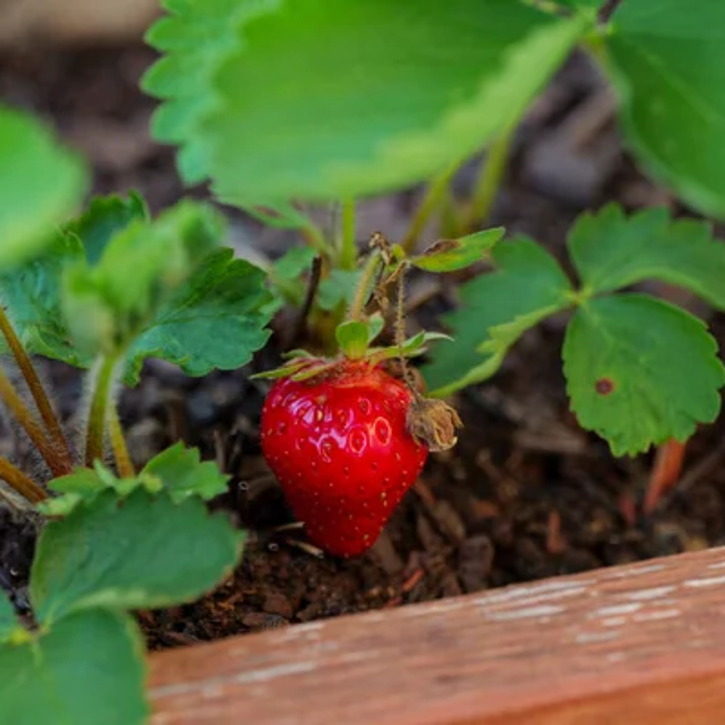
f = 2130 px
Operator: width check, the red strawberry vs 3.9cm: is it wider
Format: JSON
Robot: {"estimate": false}
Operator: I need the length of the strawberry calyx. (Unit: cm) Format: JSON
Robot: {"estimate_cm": 3.6}
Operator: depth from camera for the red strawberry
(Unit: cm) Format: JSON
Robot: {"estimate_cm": 37.5}
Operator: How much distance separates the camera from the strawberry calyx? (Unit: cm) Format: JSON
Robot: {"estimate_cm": 38.0}
